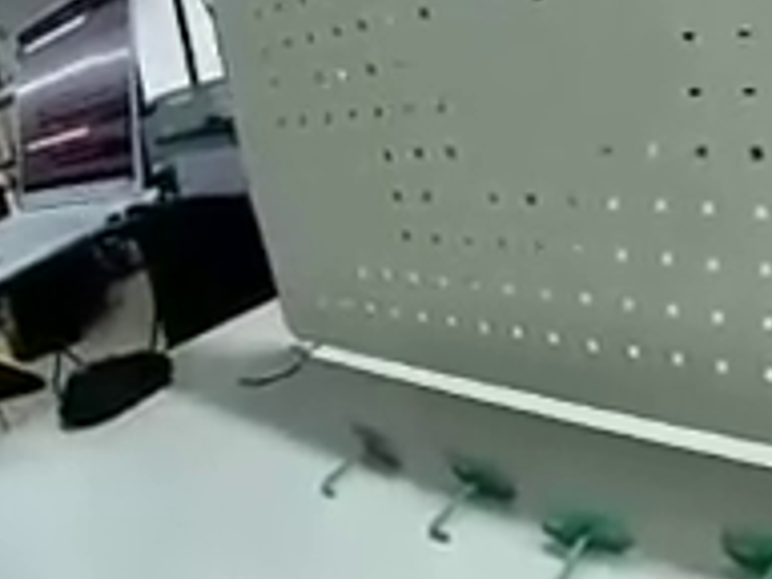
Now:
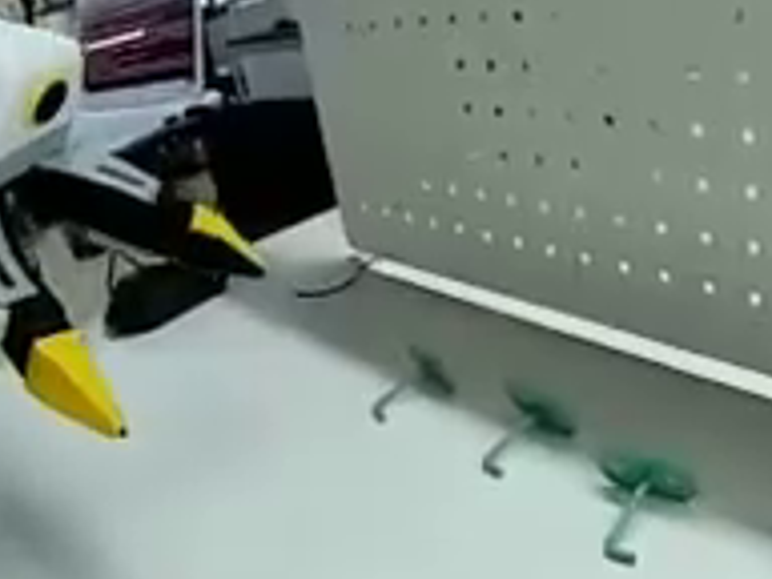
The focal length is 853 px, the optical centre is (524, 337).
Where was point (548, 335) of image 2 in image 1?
[484, 408]
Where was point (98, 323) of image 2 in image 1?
[51, 418]
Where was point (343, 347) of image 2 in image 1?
[290, 430]
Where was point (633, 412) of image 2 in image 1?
[569, 472]
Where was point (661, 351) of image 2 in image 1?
[592, 415]
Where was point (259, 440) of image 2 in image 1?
[213, 520]
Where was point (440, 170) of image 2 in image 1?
[374, 256]
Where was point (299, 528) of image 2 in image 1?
out of view
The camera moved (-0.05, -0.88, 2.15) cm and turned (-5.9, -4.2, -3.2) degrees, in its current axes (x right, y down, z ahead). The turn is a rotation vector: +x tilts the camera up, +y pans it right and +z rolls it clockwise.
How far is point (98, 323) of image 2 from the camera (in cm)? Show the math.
In image 1: (51, 418)
Lens distortion: too large to triangulate
Estimated depth ≈ 61.9 cm
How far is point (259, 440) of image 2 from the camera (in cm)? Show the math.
In image 1: (213, 520)
Lens distortion: too large to triangulate
Estimated depth ≈ 43.1 cm
